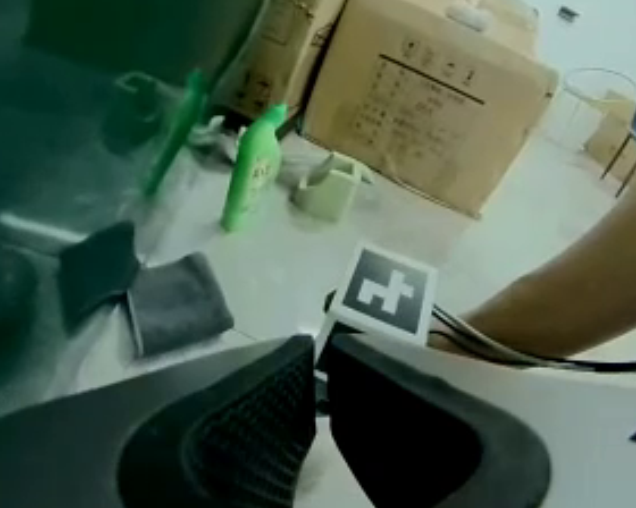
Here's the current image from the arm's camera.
est. distance the surface at <498, 35> to the surface at <471, 180> (metres) ... 0.491
est. distance the surface at <226, 234> to the surface at <180, 212> (metres) ... 0.092
est. distance the surface at <614, 48> to the surface at <482, 266> (metres) ... 3.405
the surface at <180, 212> z distance from camera (metres) ... 0.583
farther object (the surface at <614, 48> | the surface at <471, 180>) ... surface at <614, 48>
